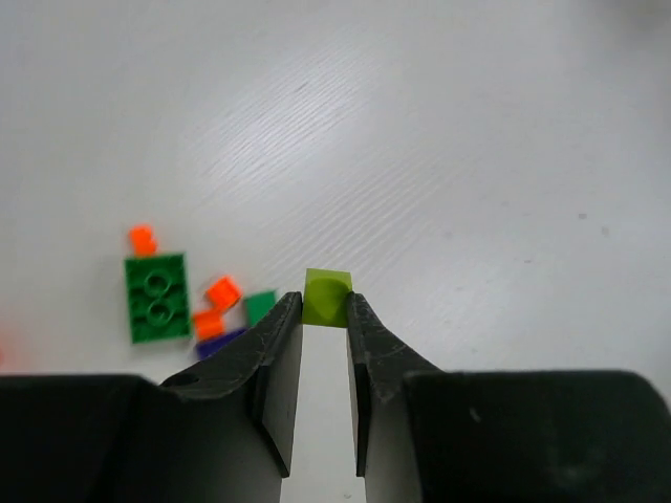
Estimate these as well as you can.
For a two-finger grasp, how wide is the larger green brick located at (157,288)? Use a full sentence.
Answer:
The estimated width of the larger green brick located at (157,288) is 0.030 m.
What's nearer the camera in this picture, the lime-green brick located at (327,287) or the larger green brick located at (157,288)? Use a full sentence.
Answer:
Weighing the lime-green brick located at (327,287) against the larger green brick located at (157,288) for camera distance, the nearer is the lime-green brick.
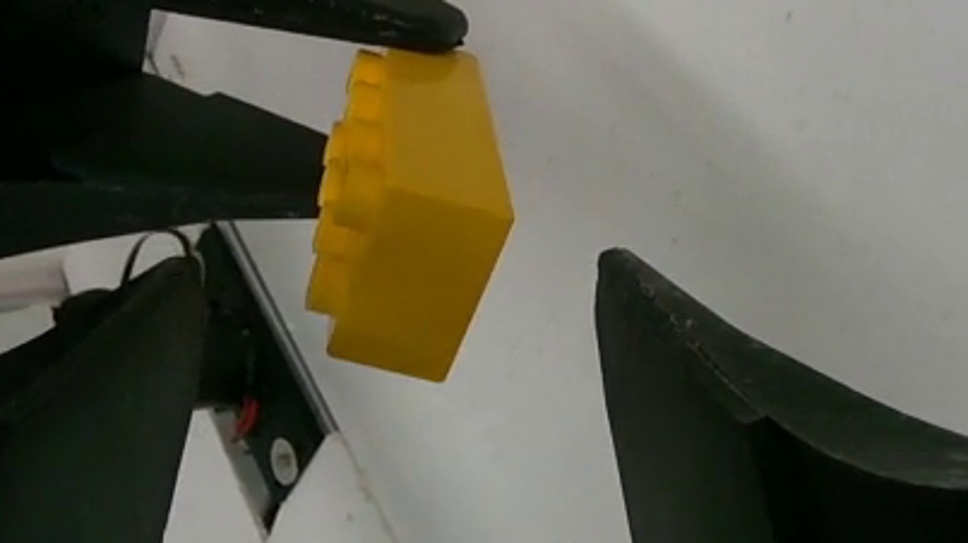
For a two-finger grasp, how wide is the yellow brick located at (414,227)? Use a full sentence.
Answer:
The estimated width of the yellow brick located at (414,227) is 0.029 m.
